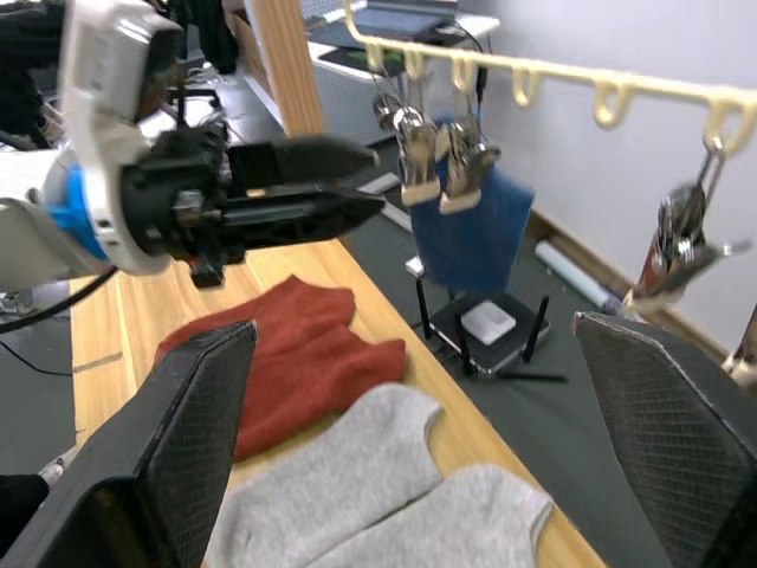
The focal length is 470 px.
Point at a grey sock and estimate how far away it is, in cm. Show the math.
Location: (371, 464)
Edge pixels: (299, 451), (359, 531)
Apparent size = √((359 - 299)² + (531 - 451)²) = 100 px
True size ≈ 6.9 cm
Distance = focal length · true size / apparent size = 470 · 6.9 / 100 = 32.4 cm
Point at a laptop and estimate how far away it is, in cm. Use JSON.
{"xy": [419, 18], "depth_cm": 111.3}
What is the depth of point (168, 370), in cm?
7.5
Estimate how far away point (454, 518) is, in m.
0.291
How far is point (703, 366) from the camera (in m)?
0.072
